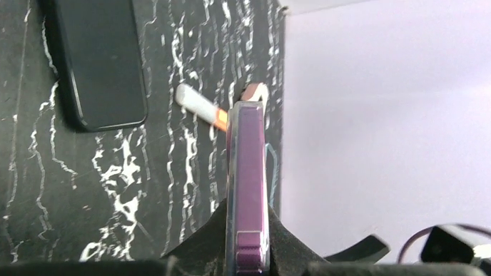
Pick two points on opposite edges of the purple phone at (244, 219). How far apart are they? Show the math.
Real size ≈ 1.1 cm
Edge pixels: (227, 219), (268, 220)
Size in the image = √((268 − 227)² + (220 − 219)²) = 41 px
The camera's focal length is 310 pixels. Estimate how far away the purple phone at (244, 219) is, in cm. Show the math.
Depth = focal length × real size ÷ size in the image = 310 × 1.1 ÷ 41 = 8.3 cm
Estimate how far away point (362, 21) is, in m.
0.732
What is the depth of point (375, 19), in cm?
72.0
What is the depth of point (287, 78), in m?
0.787
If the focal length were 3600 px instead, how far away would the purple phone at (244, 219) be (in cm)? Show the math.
Depth = focal length × real size ÷ size in the image = 3600 × 1.1 ÷ 41 = 96.6 cm
